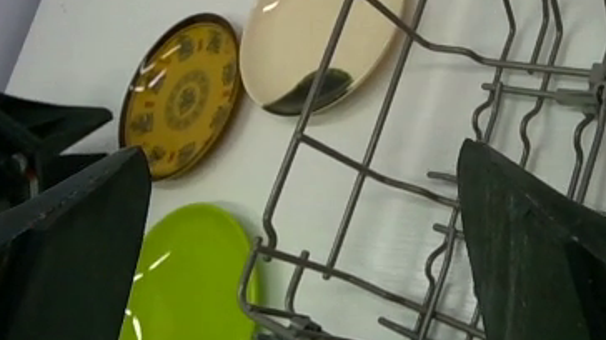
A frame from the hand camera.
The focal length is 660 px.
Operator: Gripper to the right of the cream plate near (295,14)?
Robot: yes
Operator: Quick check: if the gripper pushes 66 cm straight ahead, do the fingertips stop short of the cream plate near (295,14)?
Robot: no
